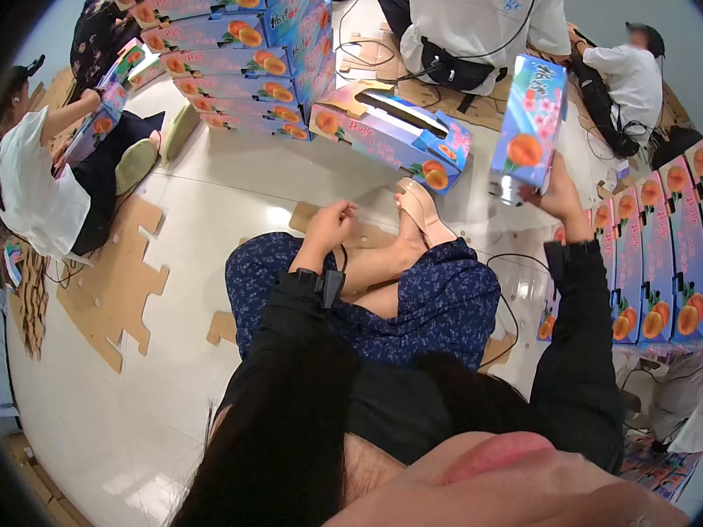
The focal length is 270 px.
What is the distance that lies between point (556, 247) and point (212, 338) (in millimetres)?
812

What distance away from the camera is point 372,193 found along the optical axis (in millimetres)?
721

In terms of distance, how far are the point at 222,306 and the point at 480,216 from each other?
785 millimetres

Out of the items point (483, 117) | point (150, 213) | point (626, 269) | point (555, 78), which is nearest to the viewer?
point (555, 78)

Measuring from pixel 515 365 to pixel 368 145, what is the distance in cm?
76.3

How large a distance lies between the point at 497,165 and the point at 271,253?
1.371 ft

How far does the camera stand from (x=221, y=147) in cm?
74.8

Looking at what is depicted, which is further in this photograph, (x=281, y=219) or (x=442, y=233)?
(x=281, y=219)

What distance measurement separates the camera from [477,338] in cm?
50.7

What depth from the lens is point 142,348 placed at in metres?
0.625

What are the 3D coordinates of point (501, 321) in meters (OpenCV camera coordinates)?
(0.427, 0.169, 0.676)

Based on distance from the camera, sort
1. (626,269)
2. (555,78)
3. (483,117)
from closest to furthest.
(555,78) → (626,269) → (483,117)

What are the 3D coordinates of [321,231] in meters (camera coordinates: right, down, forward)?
(-0.055, -0.059, 0.492)

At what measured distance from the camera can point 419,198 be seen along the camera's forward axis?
654 mm

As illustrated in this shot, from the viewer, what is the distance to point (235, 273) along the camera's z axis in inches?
18.34

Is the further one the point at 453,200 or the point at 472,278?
the point at 453,200

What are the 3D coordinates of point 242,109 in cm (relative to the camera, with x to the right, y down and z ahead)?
(-31.6, -42.9, 62.6)

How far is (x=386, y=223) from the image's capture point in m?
0.714

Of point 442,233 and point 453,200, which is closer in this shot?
point 442,233

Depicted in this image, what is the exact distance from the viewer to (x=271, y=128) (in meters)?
0.732

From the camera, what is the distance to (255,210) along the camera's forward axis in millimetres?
723

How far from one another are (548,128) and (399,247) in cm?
41.9

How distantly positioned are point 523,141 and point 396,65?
0.747 m
